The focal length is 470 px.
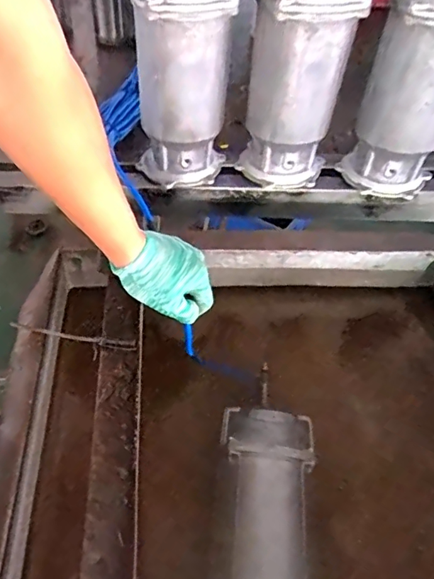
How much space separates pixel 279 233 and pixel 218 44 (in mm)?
256

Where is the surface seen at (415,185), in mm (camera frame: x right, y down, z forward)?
(298, -150, 787)

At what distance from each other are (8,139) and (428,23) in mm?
501

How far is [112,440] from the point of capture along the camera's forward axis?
459 millimetres

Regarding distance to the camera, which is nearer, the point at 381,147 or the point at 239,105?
the point at 381,147

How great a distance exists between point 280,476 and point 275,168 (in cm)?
46.3

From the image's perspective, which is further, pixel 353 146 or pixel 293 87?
pixel 353 146

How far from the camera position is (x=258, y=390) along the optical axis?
64.9cm

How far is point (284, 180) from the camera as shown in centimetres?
77.6

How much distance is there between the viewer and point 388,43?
2.198 feet

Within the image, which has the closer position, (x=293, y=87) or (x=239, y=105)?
(x=293, y=87)

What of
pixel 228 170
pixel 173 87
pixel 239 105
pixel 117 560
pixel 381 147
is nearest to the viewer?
pixel 117 560

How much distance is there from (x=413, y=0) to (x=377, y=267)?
1.032 feet

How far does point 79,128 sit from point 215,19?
0.307 m

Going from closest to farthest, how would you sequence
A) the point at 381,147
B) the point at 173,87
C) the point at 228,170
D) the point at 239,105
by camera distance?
the point at 173,87, the point at 381,147, the point at 228,170, the point at 239,105

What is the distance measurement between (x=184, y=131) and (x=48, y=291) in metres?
0.289

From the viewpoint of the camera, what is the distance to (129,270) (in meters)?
0.528

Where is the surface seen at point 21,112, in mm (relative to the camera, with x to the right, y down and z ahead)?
(-150, -132, 371)

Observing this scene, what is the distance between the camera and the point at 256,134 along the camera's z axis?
753 millimetres

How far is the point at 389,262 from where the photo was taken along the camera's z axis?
708 mm

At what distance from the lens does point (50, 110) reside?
37.8 cm

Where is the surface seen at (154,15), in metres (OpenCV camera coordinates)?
(-0.078, -0.316, 0.609)

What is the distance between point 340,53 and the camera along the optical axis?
667 millimetres
